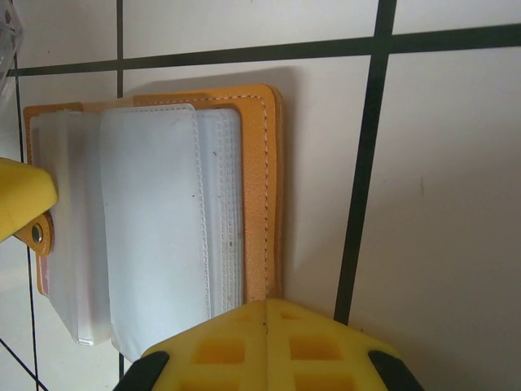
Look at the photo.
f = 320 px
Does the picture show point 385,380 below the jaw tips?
Yes
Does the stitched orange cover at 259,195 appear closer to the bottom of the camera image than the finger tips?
No
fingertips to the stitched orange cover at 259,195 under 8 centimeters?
Yes
